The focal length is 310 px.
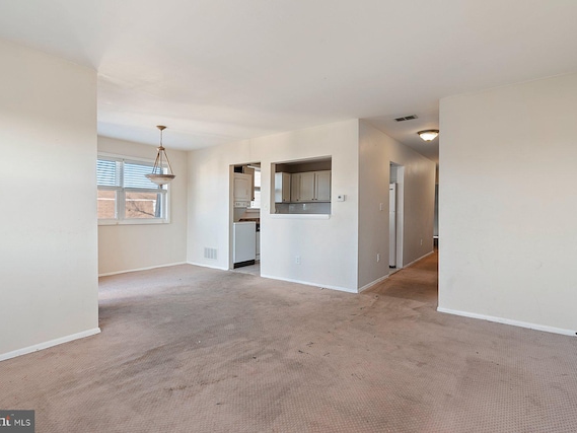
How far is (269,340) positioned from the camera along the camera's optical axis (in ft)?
9.10

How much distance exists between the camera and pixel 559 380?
2.11m

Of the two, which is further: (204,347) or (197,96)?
(197,96)

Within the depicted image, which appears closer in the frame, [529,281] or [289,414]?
[289,414]

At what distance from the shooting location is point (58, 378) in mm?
2124

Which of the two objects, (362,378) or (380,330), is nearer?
(362,378)

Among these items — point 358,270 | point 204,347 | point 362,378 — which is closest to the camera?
point 362,378

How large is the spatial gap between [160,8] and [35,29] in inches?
41.4

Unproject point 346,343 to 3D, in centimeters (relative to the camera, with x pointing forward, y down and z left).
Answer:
(272, 113, -52)

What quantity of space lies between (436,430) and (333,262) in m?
3.03

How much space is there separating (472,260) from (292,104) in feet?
9.07

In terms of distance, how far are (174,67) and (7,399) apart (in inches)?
109

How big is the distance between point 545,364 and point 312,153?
365cm

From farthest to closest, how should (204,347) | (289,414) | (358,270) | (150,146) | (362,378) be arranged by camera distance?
(150,146)
(358,270)
(204,347)
(362,378)
(289,414)

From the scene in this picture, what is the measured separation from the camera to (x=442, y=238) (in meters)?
3.61

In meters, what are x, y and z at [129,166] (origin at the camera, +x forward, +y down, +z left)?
(5.92, -0.96, 3.08)

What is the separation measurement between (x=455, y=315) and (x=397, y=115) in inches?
104

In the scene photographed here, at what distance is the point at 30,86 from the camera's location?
252cm

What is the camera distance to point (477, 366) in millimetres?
2306

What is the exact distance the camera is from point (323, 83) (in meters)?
3.17

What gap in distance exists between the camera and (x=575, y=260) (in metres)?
2.86

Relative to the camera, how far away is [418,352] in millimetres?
2543

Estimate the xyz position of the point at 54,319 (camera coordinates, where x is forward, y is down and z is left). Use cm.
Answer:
(266, 90, 204)
